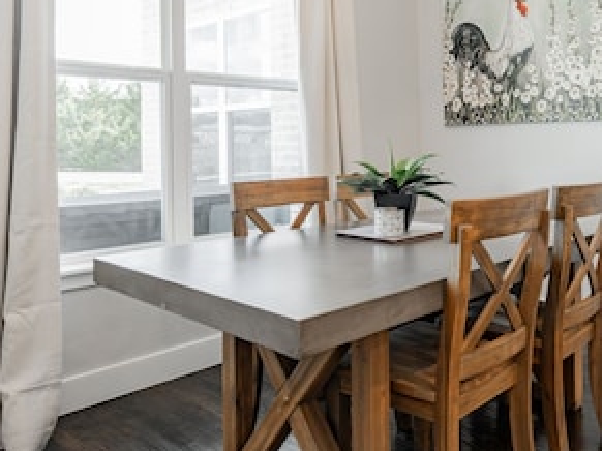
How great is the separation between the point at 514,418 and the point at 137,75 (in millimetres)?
2227

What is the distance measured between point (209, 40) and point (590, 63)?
6.80ft

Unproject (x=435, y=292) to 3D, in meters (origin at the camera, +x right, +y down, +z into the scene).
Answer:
(0.33, 0.16, 1.50)

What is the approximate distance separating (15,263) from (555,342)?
1924mm

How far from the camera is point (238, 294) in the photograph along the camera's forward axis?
1444mm

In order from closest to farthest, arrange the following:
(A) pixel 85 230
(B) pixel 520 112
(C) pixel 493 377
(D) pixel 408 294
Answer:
(D) pixel 408 294
(C) pixel 493 377
(A) pixel 85 230
(B) pixel 520 112

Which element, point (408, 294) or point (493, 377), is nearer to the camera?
point (408, 294)

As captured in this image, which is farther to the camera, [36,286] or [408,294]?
[36,286]

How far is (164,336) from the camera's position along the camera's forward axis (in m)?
3.15

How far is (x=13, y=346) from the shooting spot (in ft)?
8.21

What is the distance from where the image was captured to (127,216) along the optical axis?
10.1 feet

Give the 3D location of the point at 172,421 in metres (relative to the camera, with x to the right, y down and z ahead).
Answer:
(-0.49, 0.76, 2.71)

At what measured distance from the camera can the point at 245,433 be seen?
2173mm

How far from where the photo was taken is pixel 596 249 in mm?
1980

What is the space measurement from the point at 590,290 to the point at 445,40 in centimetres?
228

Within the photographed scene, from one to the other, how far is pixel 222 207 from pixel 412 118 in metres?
1.53

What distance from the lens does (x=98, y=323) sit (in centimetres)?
293

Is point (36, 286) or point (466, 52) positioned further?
point (466, 52)

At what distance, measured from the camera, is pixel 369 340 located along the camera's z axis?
5.19 feet

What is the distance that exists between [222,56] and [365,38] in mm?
998

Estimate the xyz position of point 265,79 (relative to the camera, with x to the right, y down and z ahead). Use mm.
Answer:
(-187, -835, 3490)

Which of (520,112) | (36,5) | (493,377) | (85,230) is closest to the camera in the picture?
(493,377)

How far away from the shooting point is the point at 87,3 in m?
2.85
